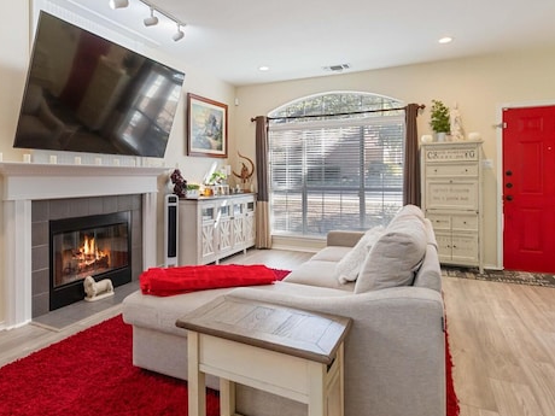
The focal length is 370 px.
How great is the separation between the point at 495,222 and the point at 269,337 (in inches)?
180

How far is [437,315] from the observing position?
1.48 m

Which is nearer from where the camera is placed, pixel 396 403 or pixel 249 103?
pixel 396 403

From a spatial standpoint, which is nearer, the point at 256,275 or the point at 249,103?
the point at 256,275

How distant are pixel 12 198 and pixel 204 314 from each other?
209 cm

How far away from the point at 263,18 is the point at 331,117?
2375mm

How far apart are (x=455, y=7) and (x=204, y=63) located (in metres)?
2.87

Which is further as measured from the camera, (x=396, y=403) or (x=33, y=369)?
(x=33, y=369)

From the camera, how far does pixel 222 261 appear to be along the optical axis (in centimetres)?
508

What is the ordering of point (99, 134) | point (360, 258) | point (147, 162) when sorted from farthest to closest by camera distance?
1. point (147, 162)
2. point (99, 134)
3. point (360, 258)

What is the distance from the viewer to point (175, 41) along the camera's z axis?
3833 millimetres

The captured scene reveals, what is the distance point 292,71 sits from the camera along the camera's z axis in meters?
5.25

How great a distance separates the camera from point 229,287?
2.29m

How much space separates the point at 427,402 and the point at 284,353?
0.65 metres

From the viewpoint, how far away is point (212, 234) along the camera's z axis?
465cm

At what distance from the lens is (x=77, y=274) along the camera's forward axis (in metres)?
3.34

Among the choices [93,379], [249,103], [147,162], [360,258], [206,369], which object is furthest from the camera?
[249,103]

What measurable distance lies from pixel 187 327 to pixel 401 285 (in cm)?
96

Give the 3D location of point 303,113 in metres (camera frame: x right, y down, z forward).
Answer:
(0.38, -1.46, 5.74)

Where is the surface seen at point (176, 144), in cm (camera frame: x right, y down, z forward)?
(-132, -83, 468)

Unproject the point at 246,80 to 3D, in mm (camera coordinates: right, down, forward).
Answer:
(-493, -1987, 5644)

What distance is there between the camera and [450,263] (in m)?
4.85

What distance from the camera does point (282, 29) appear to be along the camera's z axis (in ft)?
12.2
